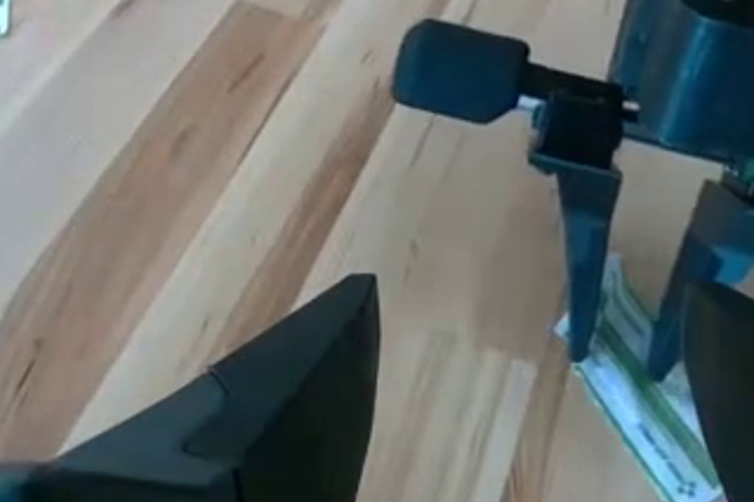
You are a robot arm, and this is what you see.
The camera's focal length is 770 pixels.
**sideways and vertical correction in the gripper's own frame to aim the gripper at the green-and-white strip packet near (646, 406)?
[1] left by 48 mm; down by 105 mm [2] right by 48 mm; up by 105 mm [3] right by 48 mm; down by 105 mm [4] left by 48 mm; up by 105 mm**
3

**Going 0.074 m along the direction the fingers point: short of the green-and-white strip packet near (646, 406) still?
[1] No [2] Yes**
2

